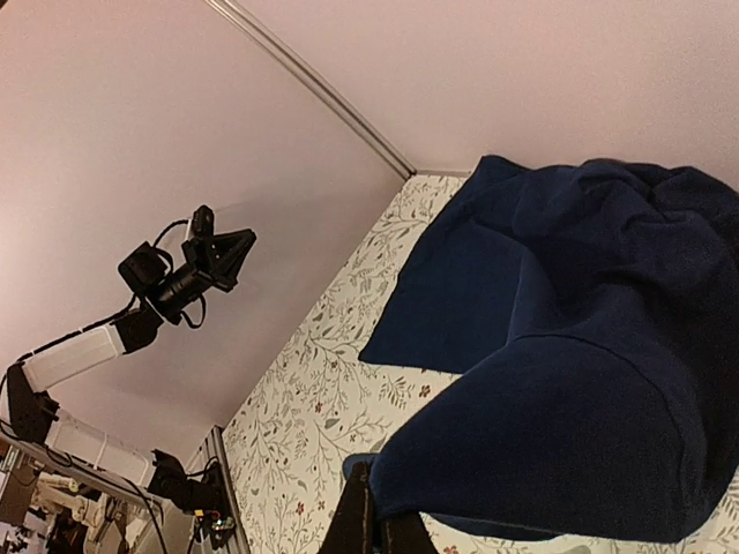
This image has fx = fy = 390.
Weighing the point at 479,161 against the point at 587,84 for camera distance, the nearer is the point at 587,84.
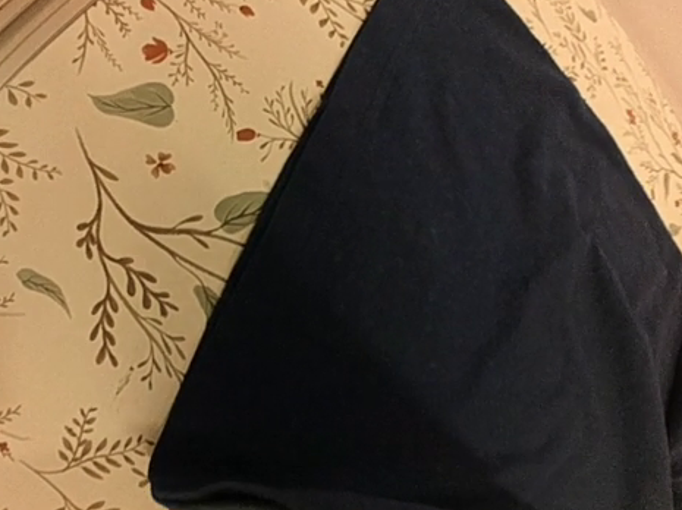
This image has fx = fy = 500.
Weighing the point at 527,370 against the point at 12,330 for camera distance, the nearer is the point at 12,330.
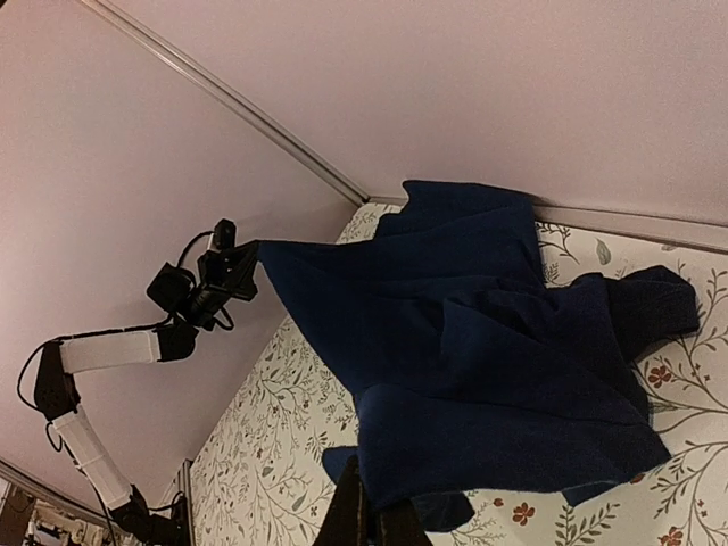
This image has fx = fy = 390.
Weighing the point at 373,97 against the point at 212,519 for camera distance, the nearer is the point at 373,97.
